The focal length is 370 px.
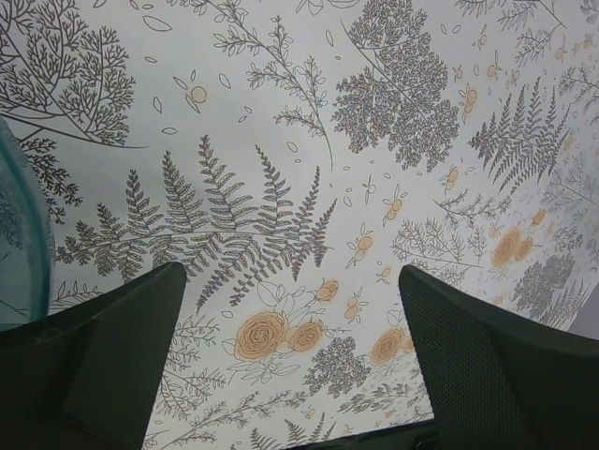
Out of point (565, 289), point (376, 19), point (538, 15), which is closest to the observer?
point (376, 19)

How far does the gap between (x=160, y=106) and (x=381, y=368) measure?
0.30 m

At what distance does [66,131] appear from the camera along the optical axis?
0.15 metres

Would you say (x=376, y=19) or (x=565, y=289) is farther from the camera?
(x=565, y=289)

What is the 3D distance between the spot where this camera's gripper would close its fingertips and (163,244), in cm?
7.6

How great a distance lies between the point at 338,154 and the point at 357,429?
295 millimetres

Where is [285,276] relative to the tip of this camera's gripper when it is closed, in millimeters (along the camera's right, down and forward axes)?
(-3, 13, 91)

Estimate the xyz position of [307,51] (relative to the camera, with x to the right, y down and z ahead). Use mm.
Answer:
(8, -91, 187)

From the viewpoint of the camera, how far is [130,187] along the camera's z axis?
0.17 m

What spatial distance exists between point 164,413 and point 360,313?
0.526 ft

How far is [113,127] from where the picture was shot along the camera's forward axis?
15.6 centimetres

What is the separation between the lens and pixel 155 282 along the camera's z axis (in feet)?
0.40

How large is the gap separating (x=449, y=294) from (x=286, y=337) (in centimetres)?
17.6

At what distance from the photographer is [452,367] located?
99 mm

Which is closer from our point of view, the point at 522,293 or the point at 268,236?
the point at 268,236

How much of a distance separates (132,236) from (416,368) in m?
0.33

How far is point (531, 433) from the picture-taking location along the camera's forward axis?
69 mm

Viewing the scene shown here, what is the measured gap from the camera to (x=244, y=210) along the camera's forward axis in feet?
0.67

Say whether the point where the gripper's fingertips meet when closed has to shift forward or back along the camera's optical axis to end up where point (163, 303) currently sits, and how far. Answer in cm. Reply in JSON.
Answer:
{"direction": "back", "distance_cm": 2.1}

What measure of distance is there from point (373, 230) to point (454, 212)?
91mm

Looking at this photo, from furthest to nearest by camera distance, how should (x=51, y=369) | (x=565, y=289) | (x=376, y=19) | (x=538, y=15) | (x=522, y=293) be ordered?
(x=565, y=289)
(x=522, y=293)
(x=538, y=15)
(x=376, y=19)
(x=51, y=369)

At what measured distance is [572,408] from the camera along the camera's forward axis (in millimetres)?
58

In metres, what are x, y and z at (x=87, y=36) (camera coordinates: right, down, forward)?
(-0.079, -0.074, 0.139)

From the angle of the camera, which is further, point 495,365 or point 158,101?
point 158,101

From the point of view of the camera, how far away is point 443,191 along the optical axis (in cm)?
29.2

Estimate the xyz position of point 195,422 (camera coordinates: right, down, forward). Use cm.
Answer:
(-6.7, 13.3, 25.0)

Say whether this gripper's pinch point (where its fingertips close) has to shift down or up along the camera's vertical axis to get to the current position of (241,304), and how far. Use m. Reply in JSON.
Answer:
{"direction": "down", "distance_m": 0.029}
